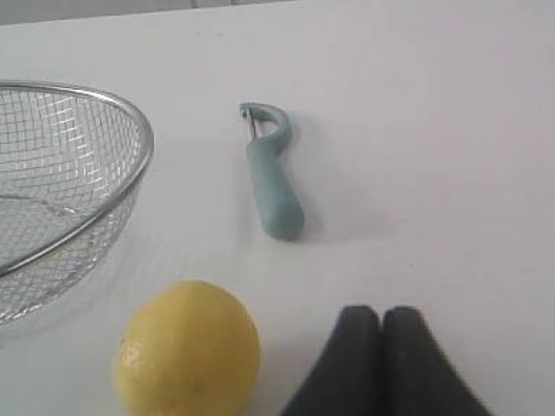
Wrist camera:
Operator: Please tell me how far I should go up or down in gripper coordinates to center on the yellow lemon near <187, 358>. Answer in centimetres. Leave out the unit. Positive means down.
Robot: 9.1
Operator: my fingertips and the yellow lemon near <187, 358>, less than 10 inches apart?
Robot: yes
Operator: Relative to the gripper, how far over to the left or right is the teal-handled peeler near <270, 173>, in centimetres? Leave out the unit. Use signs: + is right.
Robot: -6.1
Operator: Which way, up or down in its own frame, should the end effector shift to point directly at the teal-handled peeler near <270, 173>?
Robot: down
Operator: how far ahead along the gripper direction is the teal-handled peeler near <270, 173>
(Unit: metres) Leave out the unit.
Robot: 0.312
